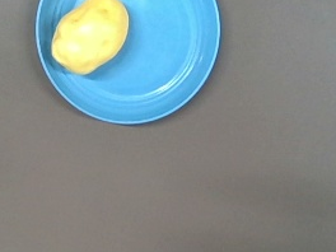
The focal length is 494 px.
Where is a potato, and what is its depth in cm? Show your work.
Location: (92, 35)
Opposite edges: (56, 59), (126, 9)
Apparent size = sqrt((126 - 56)**2 + (59 - 9)**2) = 86 px
True size ~ 9.0 cm
Depth = focal length * true size / apparent size = 494 * 9.0 / 86 = 51.7 cm
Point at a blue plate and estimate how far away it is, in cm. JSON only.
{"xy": [159, 87], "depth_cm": 55.6}
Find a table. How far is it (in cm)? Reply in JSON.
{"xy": [326, 215], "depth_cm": 59.5}
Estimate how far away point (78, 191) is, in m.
0.597
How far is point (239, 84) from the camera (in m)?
0.562
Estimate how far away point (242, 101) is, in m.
0.566
